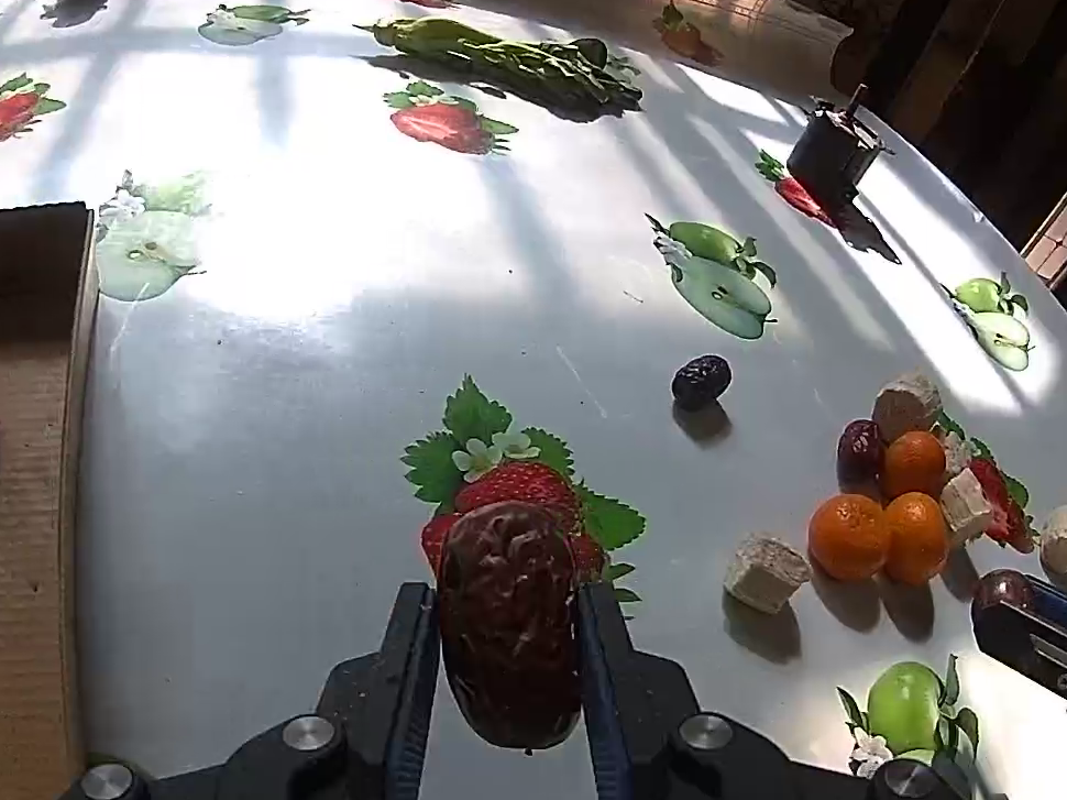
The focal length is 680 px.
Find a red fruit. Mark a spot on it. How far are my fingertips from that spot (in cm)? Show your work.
Where the fingertips would meet: at (506, 601), depth: about 13.1 cm
Red fruit: at (525, 481), depth: about 21.8 cm
Ahead = object depth - fingertip depth = 21.8 - 13.1 = 8.7 cm
Right of the fingertips: about 0.6 cm
Down from the fingertips: about -1.7 cm
Distance = sqrt(ahead^2 + right^2 + down^2) = sqrt(8.7^2 + 0.6^2 + (-1.7)^2) = 8.9 cm
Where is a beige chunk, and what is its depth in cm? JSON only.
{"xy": [770, 570], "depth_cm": 19.4}
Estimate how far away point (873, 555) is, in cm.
21.1
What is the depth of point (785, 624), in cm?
21.0
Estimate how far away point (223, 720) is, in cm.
14.8
